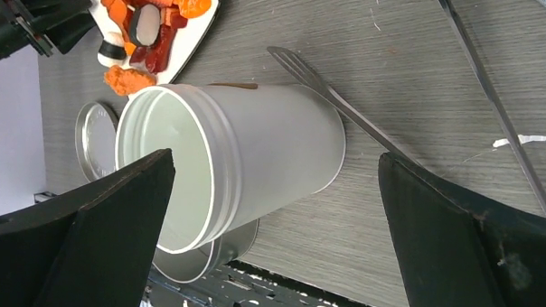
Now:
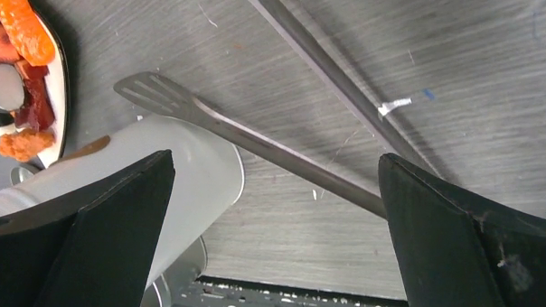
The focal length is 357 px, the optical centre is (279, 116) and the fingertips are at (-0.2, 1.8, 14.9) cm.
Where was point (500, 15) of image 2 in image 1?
out of view
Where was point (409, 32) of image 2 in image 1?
out of view
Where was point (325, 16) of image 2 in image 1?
[492, 47]
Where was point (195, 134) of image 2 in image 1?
[323, 111]
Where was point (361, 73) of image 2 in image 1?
[506, 103]
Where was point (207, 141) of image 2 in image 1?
[329, 122]
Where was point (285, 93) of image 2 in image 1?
[421, 103]
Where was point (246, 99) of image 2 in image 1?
[378, 99]
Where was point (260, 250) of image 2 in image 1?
[319, 248]
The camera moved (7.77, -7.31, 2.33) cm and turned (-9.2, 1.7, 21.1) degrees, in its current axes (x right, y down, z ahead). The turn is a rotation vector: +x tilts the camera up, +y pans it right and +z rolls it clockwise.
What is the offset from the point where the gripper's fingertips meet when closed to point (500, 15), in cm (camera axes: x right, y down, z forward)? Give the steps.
In image 1: out of view, so can't triangulate
Estimated depth ≈ 16.2 cm
Right of the camera ≈ 10.2 cm
Down from the camera ≈ -4.6 cm
Offset = (right, down, depth) − fingertips = (10.2, -4.6, 16.2) − (-0.2, 1.8, 14.9) = (10.4, -6.4, 1.3) cm
Would the fingertips close on that exact spot? no
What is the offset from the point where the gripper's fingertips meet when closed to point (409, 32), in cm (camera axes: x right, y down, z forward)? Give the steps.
In image 1: out of view, so can't triangulate
Estimated depth ≈ 18.5 cm
Right of the camera = (x − centre x) × depth ÷ focal length = (409 − 279) × 18.5 ÷ 357 = 6.7 cm
Down from the camera = (y − centre y) × depth ÷ focal length = (32 − 116) × 18.5 ÷ 357 = -4.4 cm
Offset = (right, down, depth) − fingertips = (6.7, -4.4, 18.5) − (-0.2, 1.8, 14.9) = (6.9, -6.2, 3.6) cm
Would the fingertips close on that exact spot? no
